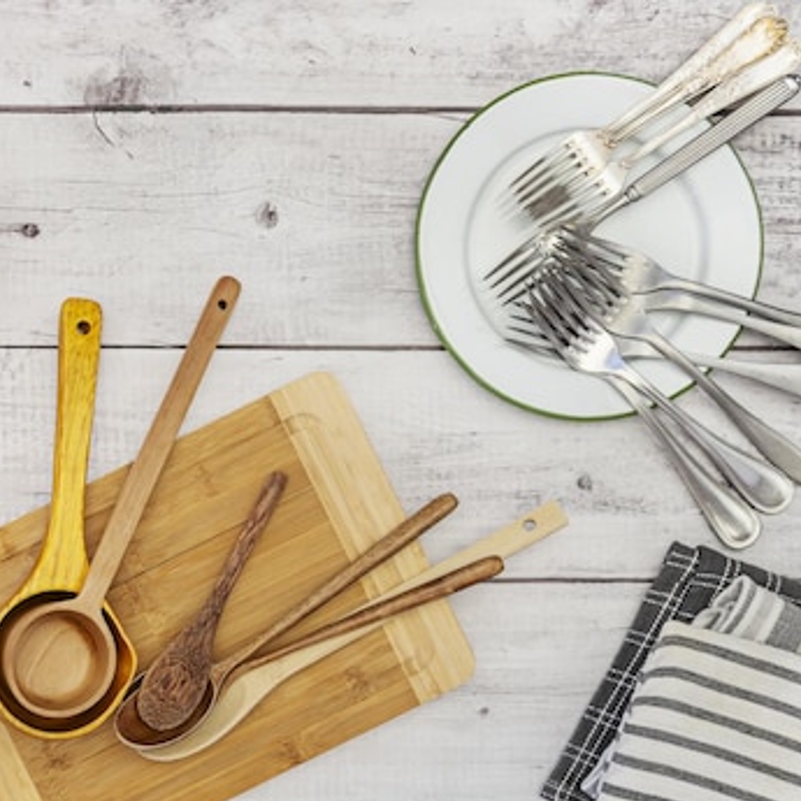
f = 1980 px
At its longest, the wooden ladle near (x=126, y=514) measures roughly 25.4cm.
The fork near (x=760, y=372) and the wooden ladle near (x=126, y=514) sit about 37.0cm from each other.
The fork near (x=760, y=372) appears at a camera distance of 112.5cm.
